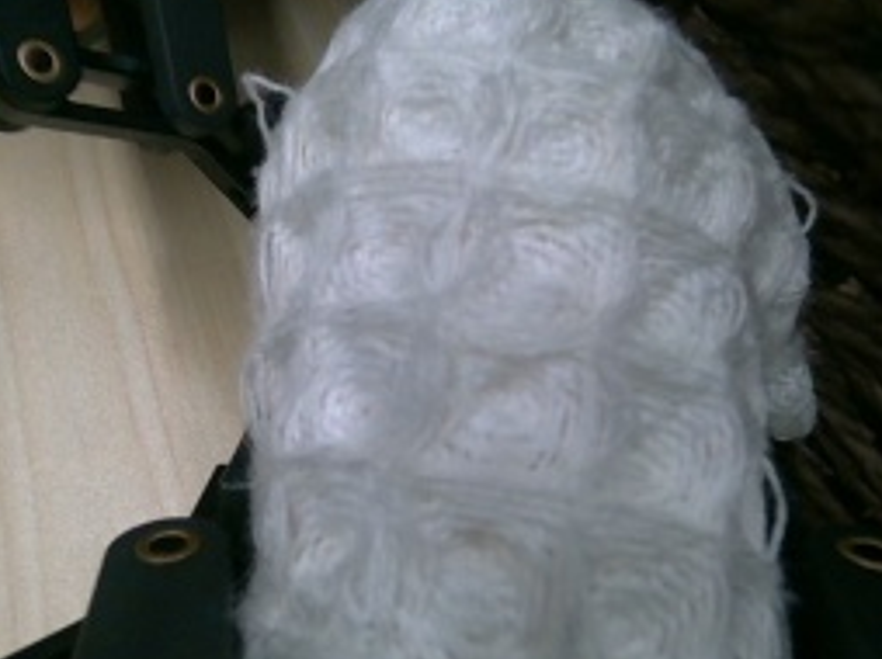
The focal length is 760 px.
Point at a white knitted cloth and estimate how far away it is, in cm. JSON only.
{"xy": [529, 372], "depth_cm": 6.5}
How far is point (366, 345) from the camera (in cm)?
6.8
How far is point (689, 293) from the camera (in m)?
0.07
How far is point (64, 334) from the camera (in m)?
0.14
